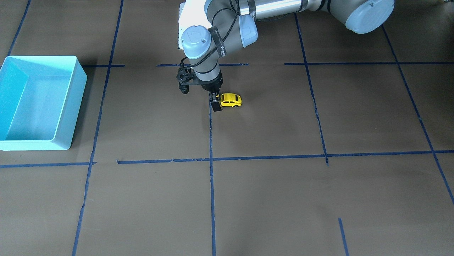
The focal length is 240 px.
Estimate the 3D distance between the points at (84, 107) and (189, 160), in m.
0.436
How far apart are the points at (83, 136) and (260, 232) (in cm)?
67.1
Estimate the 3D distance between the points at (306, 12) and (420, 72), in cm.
54.6
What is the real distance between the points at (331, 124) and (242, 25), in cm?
51.9
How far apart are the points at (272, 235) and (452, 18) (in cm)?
134.9
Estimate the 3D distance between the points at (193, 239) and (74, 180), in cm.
42.8
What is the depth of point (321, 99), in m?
0.955
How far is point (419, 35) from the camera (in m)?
1.121
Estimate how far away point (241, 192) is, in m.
0.792
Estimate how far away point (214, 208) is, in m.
0.770
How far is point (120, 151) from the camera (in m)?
0.834
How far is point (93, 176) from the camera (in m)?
0.794
